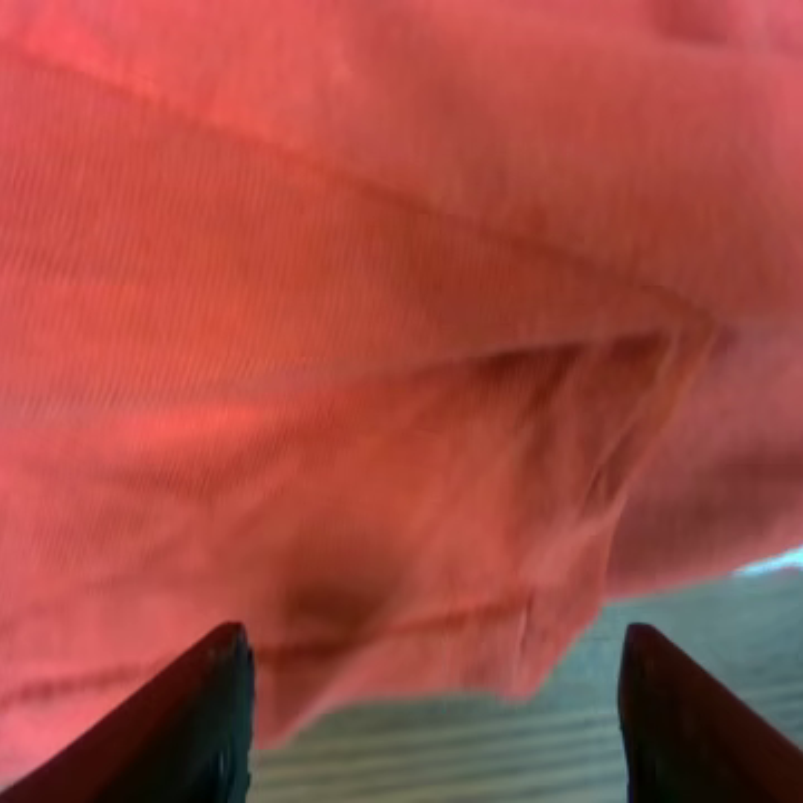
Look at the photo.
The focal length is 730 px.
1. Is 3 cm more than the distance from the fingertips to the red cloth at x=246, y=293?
no
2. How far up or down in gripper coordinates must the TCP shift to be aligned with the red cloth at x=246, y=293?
4.0 cm up
